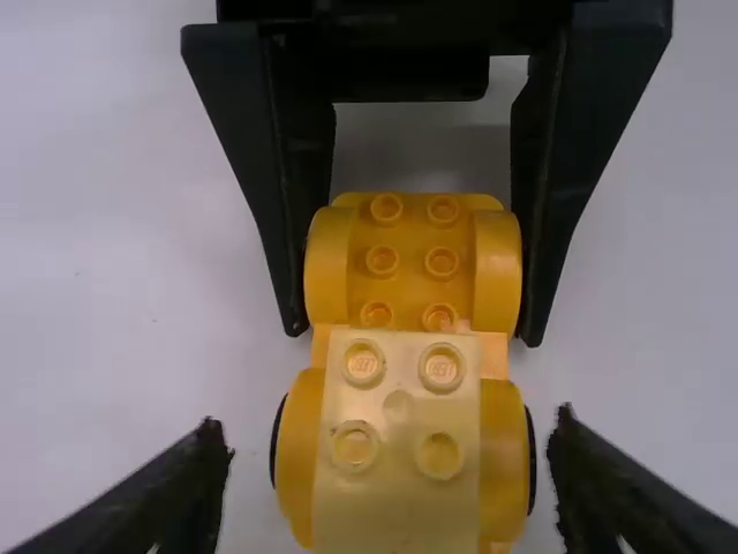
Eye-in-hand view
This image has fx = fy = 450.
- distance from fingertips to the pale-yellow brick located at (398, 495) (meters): 0.010
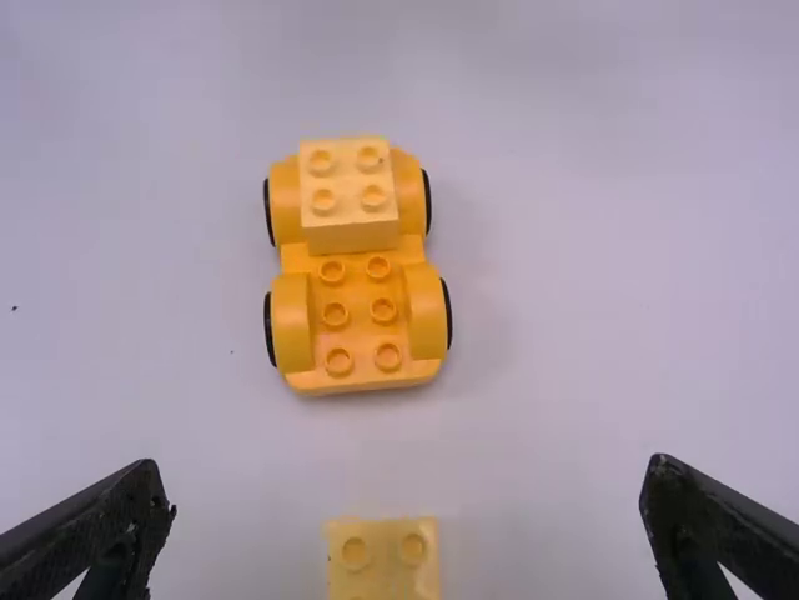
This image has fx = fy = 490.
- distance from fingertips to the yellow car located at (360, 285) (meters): 0.087
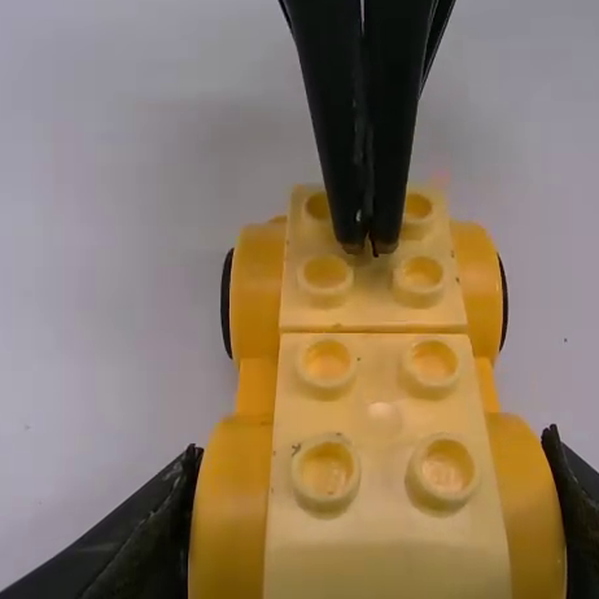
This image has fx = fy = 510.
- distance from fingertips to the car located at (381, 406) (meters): 0.025
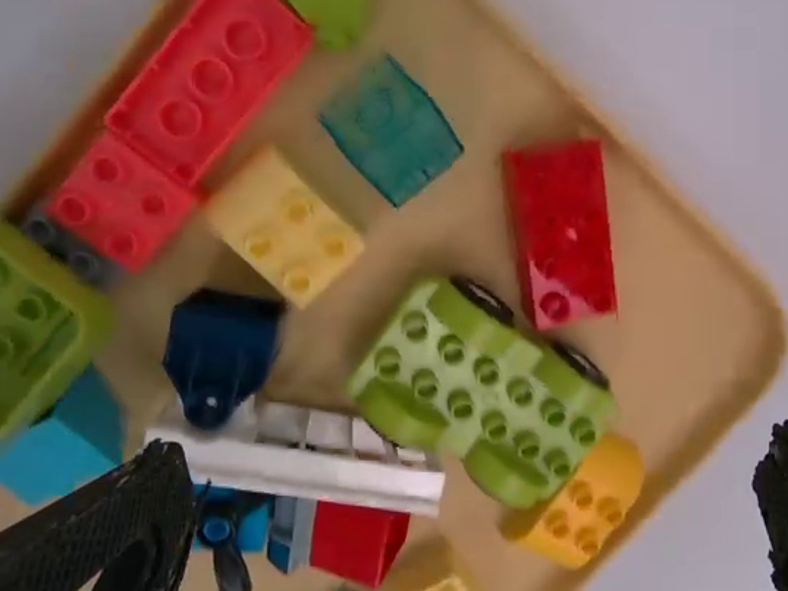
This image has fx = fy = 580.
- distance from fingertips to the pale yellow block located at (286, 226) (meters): 0.120
